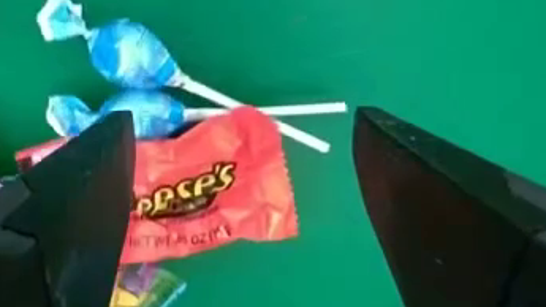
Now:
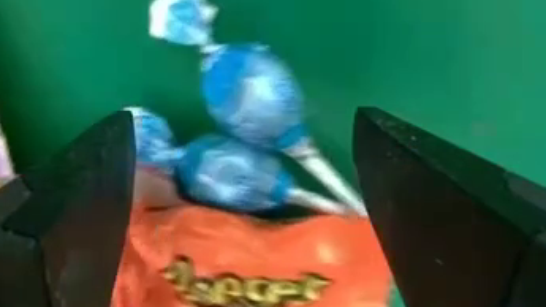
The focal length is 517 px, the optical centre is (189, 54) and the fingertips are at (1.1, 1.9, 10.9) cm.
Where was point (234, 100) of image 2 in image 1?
[114, 61]
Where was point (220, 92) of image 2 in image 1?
[104, 60]
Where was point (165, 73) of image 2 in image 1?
[67, 64]
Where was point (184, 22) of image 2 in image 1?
[64, 22]
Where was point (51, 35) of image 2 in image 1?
out of view
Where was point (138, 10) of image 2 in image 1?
[31, 27]
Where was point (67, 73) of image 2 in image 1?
out of view
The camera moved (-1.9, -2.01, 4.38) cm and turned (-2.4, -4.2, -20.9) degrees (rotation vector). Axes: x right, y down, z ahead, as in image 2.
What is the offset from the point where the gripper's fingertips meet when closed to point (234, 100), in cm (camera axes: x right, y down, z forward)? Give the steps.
Same point in image 1: (114, 61)
Lens distortion: small
Without the rotation = (114, 61) rotated by (2.4, 4.2, 20.9) degrees = (158, 20)
Disparity in y = 20 - 100 = -80 px
Pixels from centre = 20 - 54 = -34 px
Depth = (focal length * move down - pixels from centre * move ahead) / disparity = (517 * (-2.01) - (-34) * 4.38) / (-80) = (-1039.17 - (-148.92)) / (-80) = -890.25 / (-80) = 11.1 cm
Right of the camera = (x - centre x) * depth / focal length = (234 - 189) * 11.1 / 517 = 1.0 cm
Down from the camera = (y - centre y) * depth / focal length = (100 - 54) * 11.1 / 517 = 1.0 cm
Offset = (right, down, depth) - fingertips = (1.0, 1.0, 11.1) - (1.1, 1.9, 10.9) = (-0.1, -0.9, 0.2) cm
Between the fingers? yes
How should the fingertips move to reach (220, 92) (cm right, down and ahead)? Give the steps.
Same point in image 1: (104, 60)
Lens distortion: small
Without the rotation = (104, 60) rotated by (2.4, 4.2, 20.9) degrees = (149, 15)
Disparity in y = 15 - 92 = -77 px
Pixels from centre = 15 - 54 = -39 px
Depth = (focal length * move down - pixels from centre * move ahead) / disparity = (517 * (-2.01) - (-39) * 4.38) / (-77) = (-1039.17 - (-170.82)) / (-77) = -868.35 / (-77) = 11.3 cm
Right of the camera = (x - centre x) * depth / focal length = (220 - 189) * 11.3 / 517 = 0.7 cm
Down from the camera = (y - centre y) * depth / focal length = (92 - 54) * 11.3 / 517 = 0.8 cm
Offset = (right, down, depth) - fingertips = (0.7, 0.8, 11.3) - (1.1, 1.9, 10.9) = (-0.4, -1.1, 0.4) cm
Between the fingers? maybe
